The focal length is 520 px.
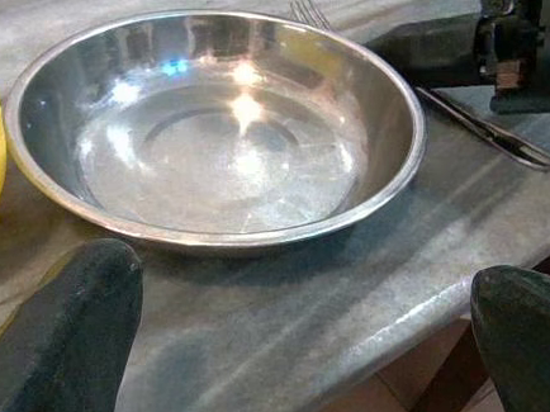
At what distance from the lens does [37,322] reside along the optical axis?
0.07 metres

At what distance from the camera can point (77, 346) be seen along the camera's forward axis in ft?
0.22

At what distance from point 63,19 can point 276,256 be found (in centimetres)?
20.9

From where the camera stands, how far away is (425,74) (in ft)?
0.86

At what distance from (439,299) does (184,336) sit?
0.09 meters

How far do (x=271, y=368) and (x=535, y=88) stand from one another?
0.17 m

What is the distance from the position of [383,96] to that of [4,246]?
16.9 centimetres

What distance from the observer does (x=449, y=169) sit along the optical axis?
0.764 feet

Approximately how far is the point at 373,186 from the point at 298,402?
0.10m

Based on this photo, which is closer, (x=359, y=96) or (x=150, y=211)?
(x=150, y=211)

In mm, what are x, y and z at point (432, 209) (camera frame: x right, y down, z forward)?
(65, 2, 215)

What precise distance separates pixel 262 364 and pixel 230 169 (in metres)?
0.09

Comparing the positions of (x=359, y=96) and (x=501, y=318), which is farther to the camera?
(x=359, y=96)

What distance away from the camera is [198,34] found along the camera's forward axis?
253 millimetres

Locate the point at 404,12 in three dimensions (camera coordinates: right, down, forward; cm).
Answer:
(8.6, -12.8, 35.0)

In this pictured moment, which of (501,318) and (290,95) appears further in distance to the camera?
(290,95)

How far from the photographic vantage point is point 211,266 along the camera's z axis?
7.22 inches

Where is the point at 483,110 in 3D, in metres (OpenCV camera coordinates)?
(0.106, -0.048, 0.266)

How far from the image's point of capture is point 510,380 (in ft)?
0.28

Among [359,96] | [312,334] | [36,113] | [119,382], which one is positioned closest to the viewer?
[119,382]

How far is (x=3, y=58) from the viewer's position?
26.7 cm

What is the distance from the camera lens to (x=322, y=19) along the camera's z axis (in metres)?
0.33

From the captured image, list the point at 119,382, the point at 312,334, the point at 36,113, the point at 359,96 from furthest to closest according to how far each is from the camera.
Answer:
the point at 359,96, the point at 36,113, the point at 312,334, the point at 119,382
